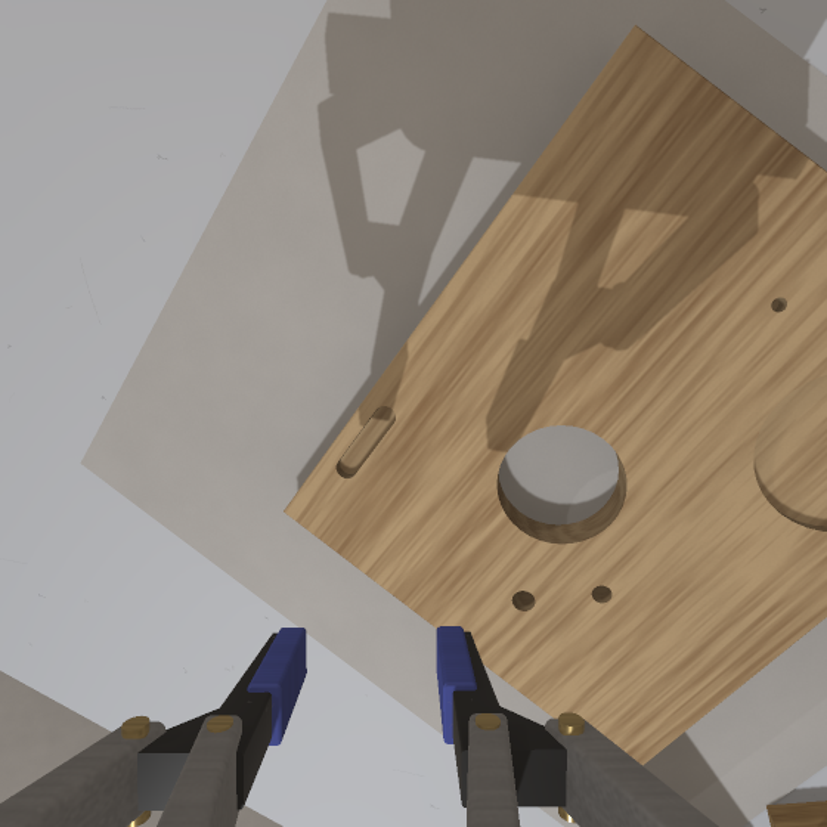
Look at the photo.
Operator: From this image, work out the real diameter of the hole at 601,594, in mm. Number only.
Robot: 7
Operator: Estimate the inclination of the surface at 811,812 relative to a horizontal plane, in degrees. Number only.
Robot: 90
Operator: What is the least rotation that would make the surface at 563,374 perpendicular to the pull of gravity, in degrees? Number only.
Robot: 0
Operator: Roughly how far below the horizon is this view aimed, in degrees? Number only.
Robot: 73
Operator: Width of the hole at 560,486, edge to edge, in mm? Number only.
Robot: 45
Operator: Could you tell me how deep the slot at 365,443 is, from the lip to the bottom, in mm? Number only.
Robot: 5
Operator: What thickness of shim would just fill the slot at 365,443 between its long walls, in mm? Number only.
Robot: 8
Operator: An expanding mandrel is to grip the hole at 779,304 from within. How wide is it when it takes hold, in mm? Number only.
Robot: 5
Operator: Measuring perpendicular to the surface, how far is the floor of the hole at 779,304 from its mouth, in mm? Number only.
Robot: 6
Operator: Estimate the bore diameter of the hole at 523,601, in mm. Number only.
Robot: 9
